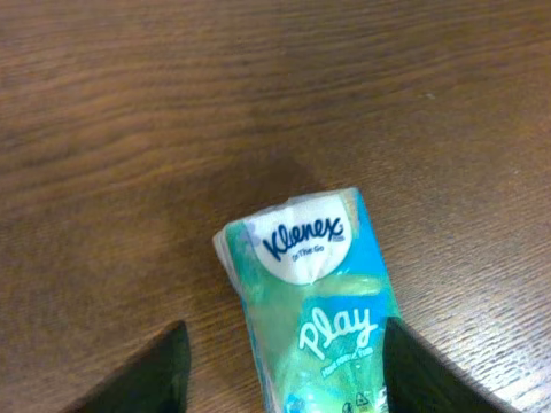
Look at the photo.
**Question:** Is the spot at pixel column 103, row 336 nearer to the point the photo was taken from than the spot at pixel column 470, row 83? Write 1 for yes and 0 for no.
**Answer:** 1

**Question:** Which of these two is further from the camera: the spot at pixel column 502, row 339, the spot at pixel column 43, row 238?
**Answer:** the spot at pixel column 502, row 339

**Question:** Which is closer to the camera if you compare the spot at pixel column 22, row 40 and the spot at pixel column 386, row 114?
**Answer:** the spot at pixel column 22, row 40

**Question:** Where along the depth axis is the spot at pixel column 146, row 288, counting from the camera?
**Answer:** 5.2 inches

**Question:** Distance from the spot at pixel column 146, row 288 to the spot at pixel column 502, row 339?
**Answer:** 6.0 inches

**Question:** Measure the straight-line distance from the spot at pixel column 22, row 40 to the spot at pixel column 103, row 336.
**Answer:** 4.3 inches

